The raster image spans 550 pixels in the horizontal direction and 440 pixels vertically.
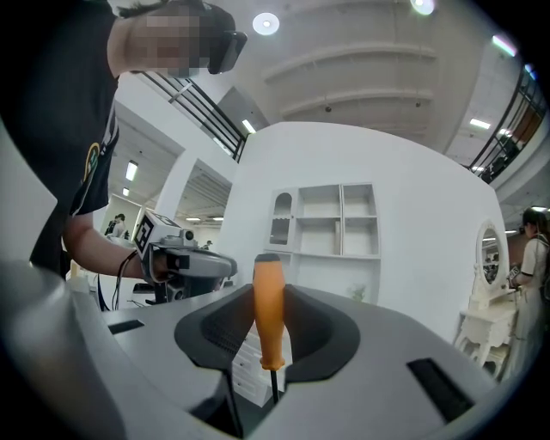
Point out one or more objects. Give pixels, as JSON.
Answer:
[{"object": "screwdriver", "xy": [267, 309]}]

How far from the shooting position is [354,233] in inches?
46.99

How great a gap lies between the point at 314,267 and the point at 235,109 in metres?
5.602

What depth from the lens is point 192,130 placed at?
1.535m

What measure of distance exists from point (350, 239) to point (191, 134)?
2.483 meters

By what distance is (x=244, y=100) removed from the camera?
11.753ft

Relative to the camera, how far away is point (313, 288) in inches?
46.93

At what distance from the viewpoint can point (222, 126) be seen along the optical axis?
7.878 feet

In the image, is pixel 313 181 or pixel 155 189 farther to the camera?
pixel 155 189

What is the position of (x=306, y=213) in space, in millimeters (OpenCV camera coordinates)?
(381, -75, 1489)

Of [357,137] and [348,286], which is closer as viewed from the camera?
[348,286]

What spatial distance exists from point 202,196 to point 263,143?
218.9 cm

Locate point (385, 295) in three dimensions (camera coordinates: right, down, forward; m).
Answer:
(1.037, 0.699, 0.886)

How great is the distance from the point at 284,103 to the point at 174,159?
181.80 inches

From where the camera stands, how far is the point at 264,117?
407.4 cm

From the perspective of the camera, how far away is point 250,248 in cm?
166.2

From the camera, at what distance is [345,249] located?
3.888 feet

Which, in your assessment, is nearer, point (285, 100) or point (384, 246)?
point (384, 246)
